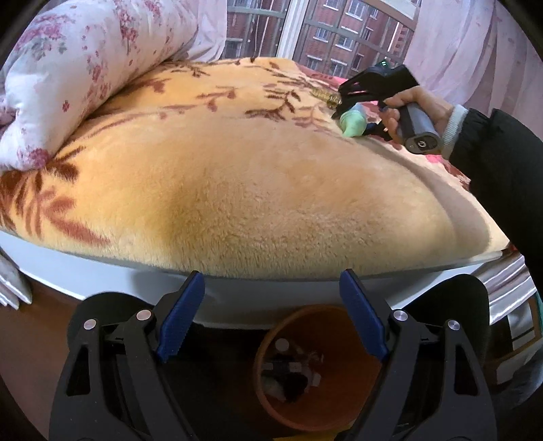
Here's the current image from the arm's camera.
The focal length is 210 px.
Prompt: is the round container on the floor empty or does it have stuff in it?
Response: it has some stuff in it

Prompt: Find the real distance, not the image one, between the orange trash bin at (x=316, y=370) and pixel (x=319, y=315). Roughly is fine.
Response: 22 cm

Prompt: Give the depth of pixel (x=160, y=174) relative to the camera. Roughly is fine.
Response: 13 cm

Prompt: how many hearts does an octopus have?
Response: three

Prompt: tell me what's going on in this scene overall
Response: the view looks over a bed or padded surface with a tan and orange leaf-patterned cover, with windows and sheer curtains behind it. a hand in a dark sleeve holds a black device over the far side. below, two gripper fingers point toward a round brown container on the floor.

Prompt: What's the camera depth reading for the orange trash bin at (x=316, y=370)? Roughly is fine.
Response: 44 cm

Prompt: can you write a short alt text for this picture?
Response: a gripper's view across a bed with a patterned orange cover, with a dark robotic arm or tool reaching in from the right.

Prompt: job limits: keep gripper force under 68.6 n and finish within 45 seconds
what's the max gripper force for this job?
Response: under 68.6 n

